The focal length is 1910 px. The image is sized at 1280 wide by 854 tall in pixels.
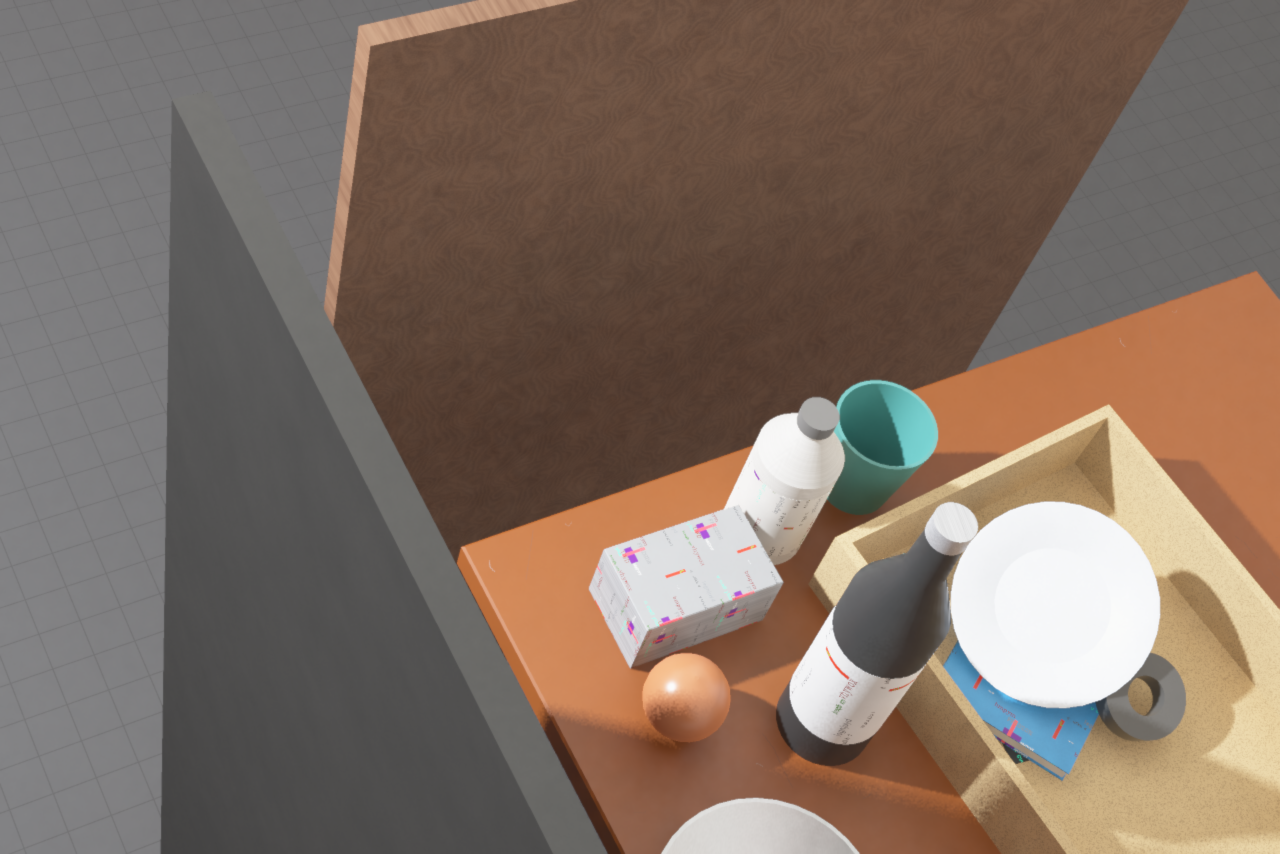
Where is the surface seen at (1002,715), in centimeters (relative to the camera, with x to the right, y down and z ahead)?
(28.4, 22.6, 149.9)

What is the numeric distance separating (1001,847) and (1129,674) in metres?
0.175

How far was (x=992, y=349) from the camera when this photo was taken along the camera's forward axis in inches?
101.13

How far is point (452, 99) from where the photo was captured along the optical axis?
142.3 centimetres

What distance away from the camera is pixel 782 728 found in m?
1.463

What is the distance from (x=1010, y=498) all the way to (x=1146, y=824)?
0.300 meters

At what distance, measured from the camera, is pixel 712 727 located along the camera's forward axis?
1413 millimetres

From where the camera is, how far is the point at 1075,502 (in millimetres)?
1650

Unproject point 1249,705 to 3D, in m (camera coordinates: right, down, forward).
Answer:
(0.501, 0.229, 1.571)

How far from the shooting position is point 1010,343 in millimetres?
2581

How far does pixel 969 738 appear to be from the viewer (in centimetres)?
143.1

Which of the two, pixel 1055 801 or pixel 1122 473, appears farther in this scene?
pixel 1122 473

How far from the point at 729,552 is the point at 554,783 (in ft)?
2.297

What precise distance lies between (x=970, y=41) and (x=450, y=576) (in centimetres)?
104.9

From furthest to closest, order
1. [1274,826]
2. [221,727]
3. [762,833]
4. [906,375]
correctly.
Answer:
[906,375] → [1274,826] → [762,833] → [221,727]

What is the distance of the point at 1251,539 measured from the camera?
1672mm

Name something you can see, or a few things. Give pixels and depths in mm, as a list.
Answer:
- bottle (874, 644): 1311 mm
- cup (881, 438): 1606 mm

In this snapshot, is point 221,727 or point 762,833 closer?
point 221,727
